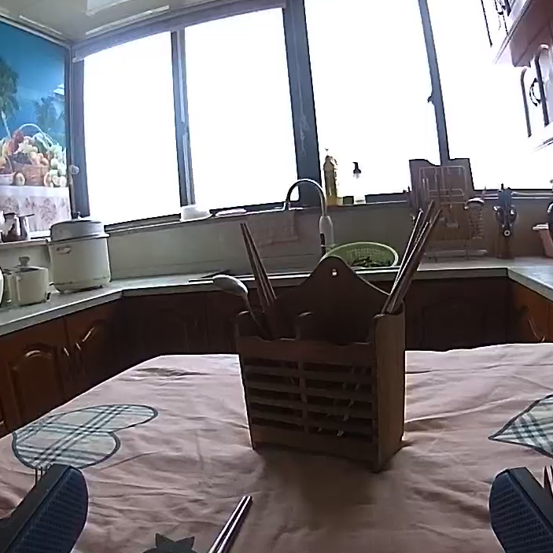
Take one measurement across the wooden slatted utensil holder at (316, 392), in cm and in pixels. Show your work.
True span ≈ 17.5 cm
Edge pixels: (320, 263), (320, 452)
Span in pixels = 452 − 263 = 189 px
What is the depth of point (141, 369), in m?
0.757
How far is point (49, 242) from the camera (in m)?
1.859
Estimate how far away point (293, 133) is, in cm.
209.3
